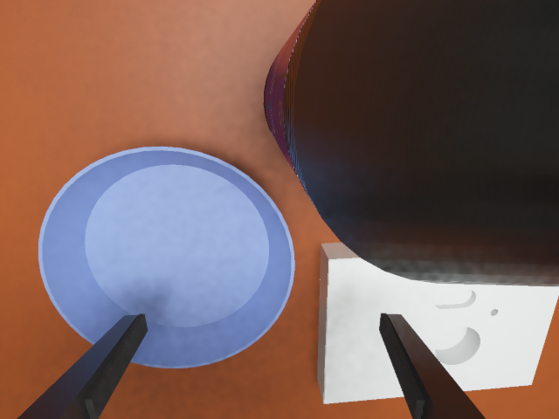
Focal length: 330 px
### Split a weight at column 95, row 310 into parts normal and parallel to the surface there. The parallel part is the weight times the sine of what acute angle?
around 62°

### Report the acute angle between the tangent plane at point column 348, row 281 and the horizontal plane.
around 0°

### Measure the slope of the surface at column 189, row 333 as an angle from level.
around 61°

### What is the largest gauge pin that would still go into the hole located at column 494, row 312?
around 0.4cm

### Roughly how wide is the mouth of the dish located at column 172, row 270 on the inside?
around 10.1cm

